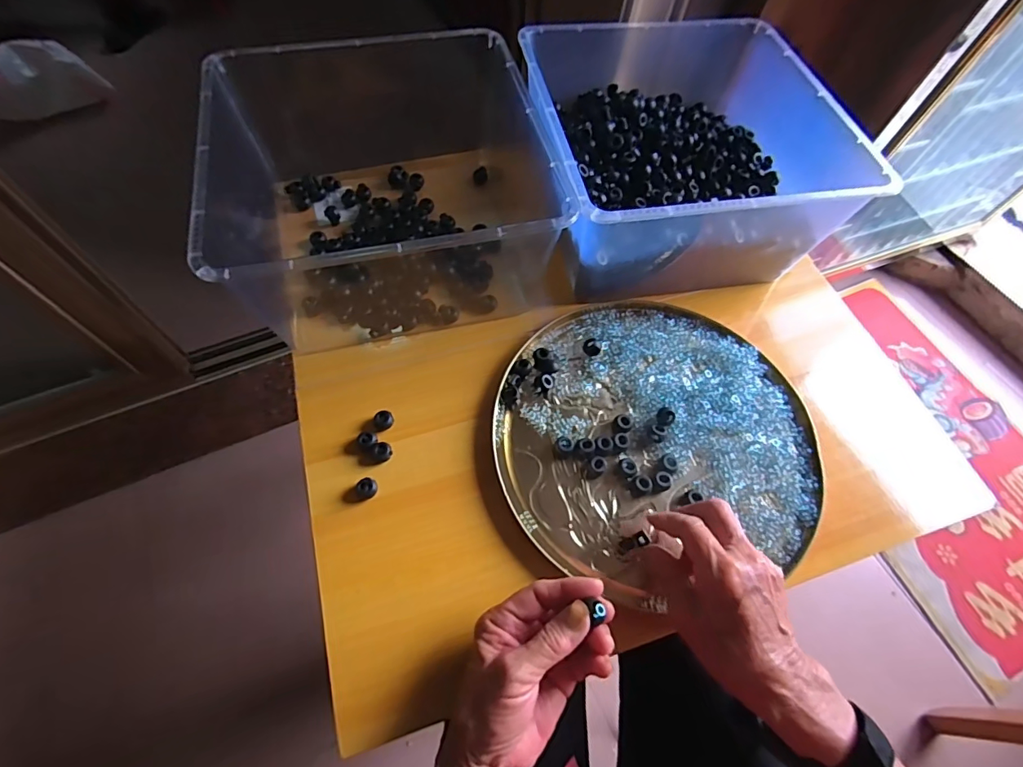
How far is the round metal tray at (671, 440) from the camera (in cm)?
44.6
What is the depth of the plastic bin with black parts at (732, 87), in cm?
54.4
